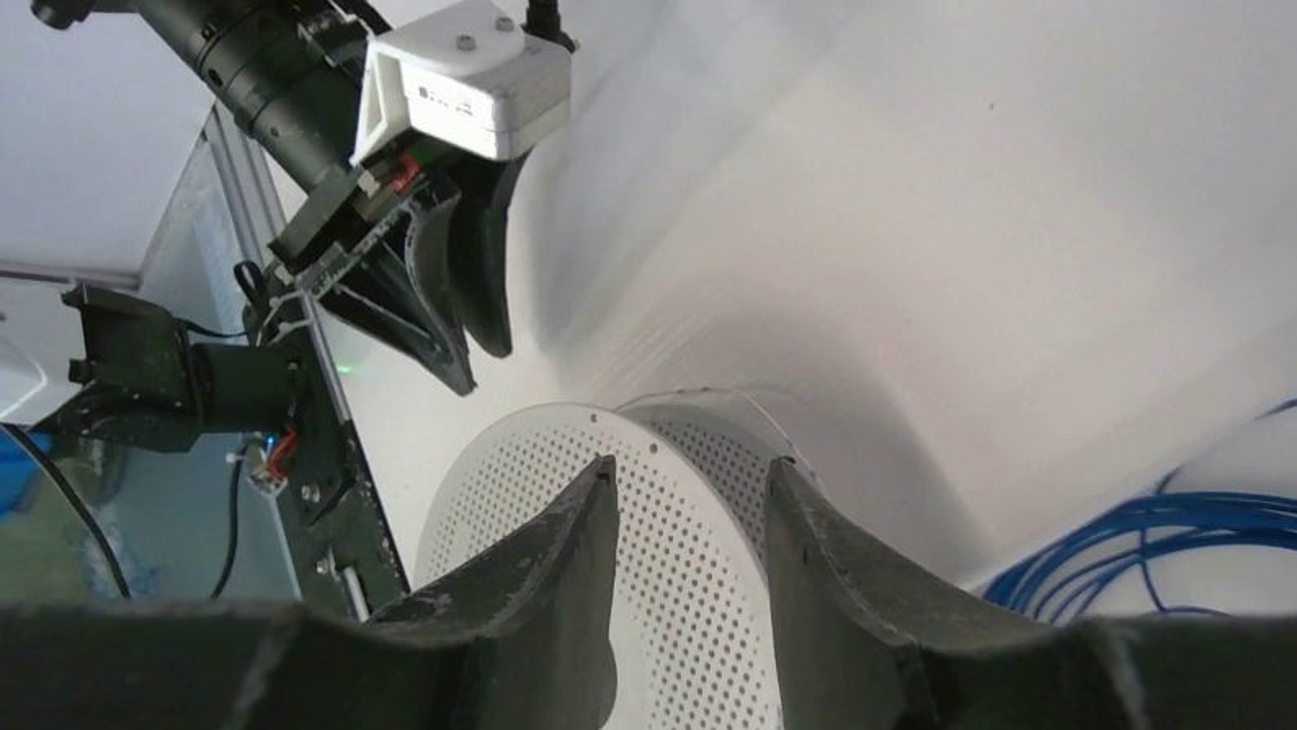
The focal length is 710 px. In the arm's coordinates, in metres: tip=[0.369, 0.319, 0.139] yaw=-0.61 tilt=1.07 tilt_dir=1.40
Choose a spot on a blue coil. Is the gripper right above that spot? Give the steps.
Blue coil: pixel (1207, 528)
Where the gripper would land: (914, 445)
Offset right in the image ≈ 0.086 m
Offset up in the image ≈ -0.020 m
Image right, in the arm's axes = (cos(yaw), sin(yaw)) = (cos(-0.61), sin(-0.61)) = (0.820, -0.573)
Image up, in the arm's axes = (-sin(yaw), cos(yaw)) = (0.573, 0.820)
Move = offset right × image right + offset up × image up = 0.086 × (0.820, -0.573) + (-0.020) × (0.573, 0.820) = (0.059, -0.066) m
Target = tip + move = (0.369, 0.319) + (0.059, -0.066) = (0.428, 0.253) m
Length of the move = √(0.059² + (-0.066)²) = 0.089 m
Lined up (within 0.02 m)? 0.089 ≥ 0.02, so no
